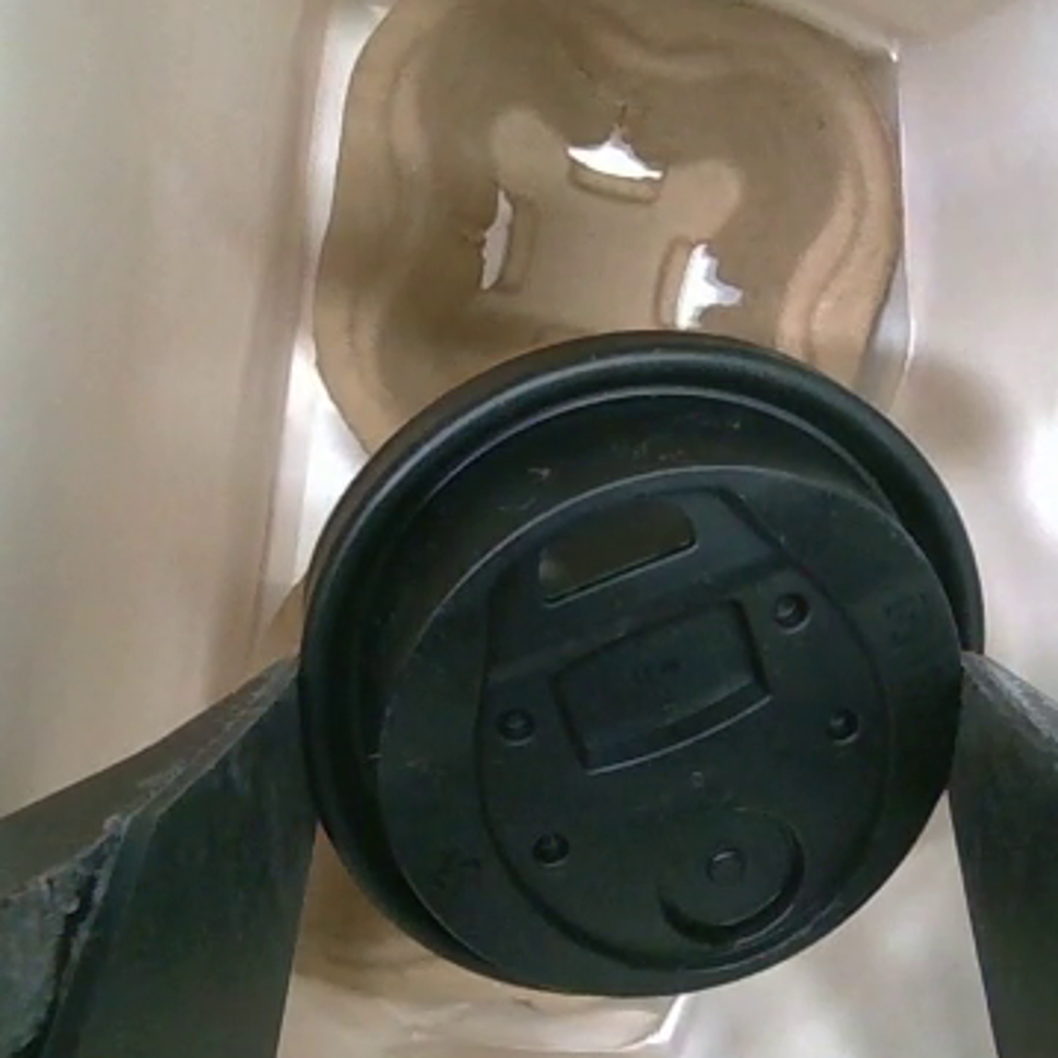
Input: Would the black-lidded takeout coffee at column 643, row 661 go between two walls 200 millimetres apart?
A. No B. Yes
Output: B. Yes
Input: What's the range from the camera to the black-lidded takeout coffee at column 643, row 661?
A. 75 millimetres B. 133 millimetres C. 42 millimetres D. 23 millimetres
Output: B. 133 millimetres
